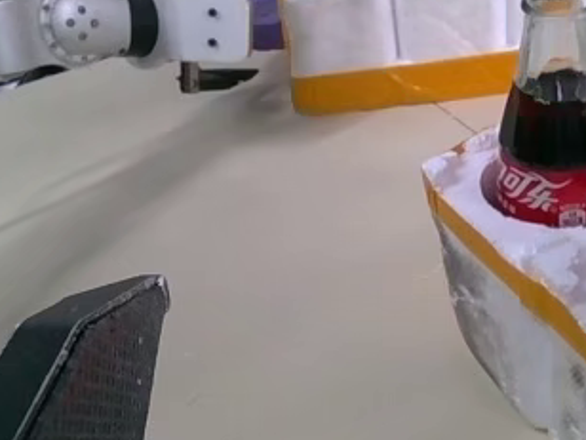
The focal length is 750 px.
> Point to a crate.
column 571, row 366
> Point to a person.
Not in frame
